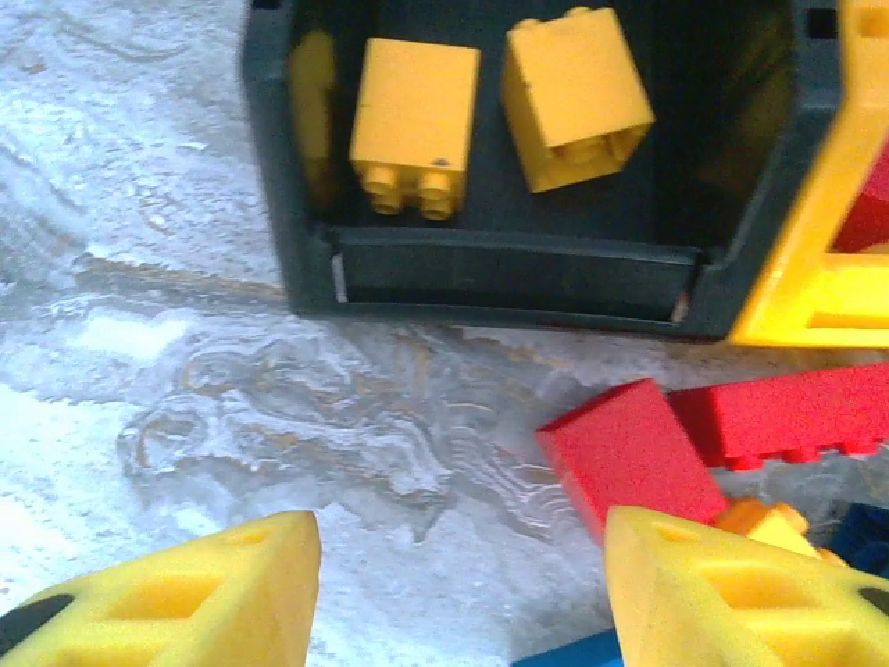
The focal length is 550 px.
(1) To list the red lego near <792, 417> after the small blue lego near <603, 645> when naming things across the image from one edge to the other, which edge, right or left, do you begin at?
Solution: Left
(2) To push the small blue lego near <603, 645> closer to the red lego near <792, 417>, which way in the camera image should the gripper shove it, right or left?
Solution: Right
